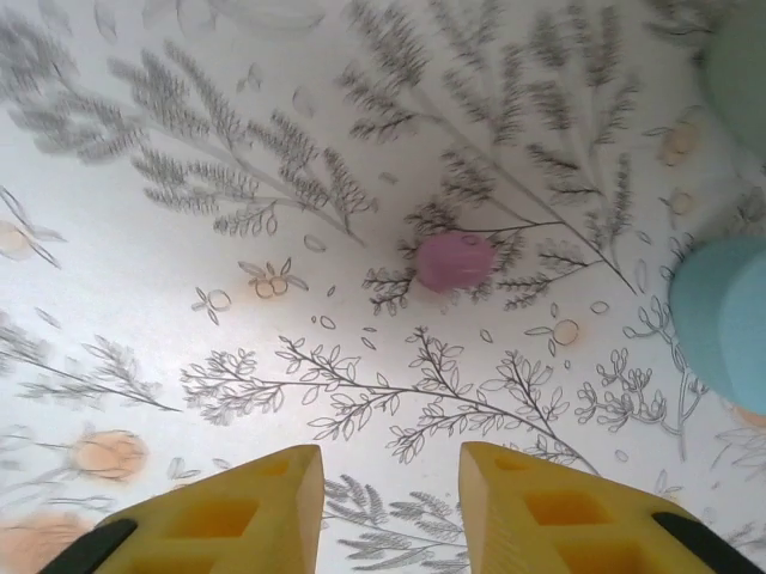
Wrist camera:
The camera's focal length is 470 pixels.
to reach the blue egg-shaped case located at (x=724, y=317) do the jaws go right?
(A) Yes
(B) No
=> (A) Yes
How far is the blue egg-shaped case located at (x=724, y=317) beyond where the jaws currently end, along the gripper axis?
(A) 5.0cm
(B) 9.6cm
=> (A) 5.0cm
